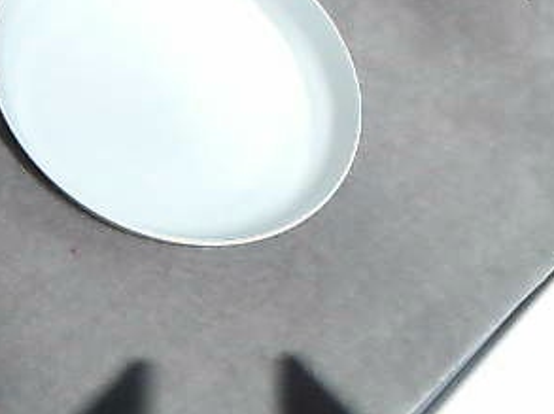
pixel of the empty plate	x=174, y=78
